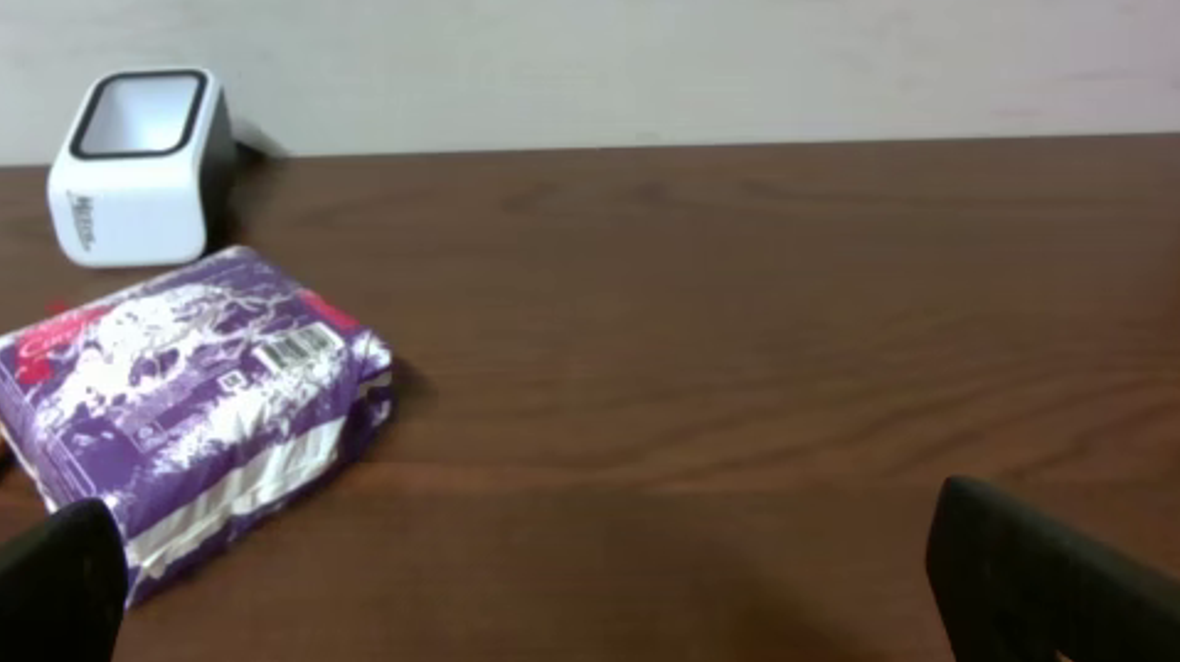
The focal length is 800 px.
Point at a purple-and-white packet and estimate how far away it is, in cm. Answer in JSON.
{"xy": [185, 397], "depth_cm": 28.1}
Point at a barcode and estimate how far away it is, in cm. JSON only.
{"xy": [296, 348], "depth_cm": 30.6}
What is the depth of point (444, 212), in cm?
52.5
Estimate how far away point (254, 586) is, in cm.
28.3
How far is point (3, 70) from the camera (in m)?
0.58
